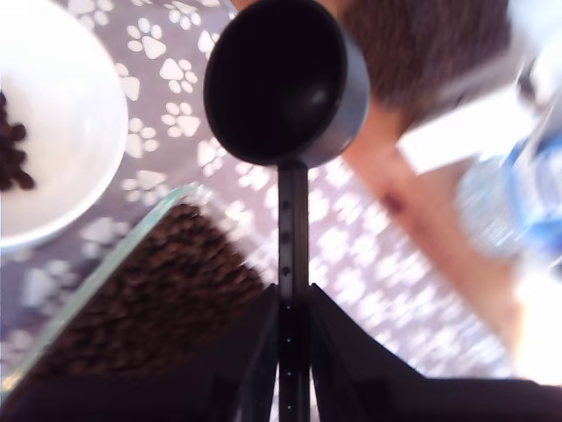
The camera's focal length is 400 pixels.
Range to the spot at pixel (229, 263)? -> around 28.9cm
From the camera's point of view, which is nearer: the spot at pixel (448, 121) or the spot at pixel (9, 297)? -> the spot at pixel (9, 297)
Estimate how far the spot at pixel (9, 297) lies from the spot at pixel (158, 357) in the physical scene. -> around 9.6cm
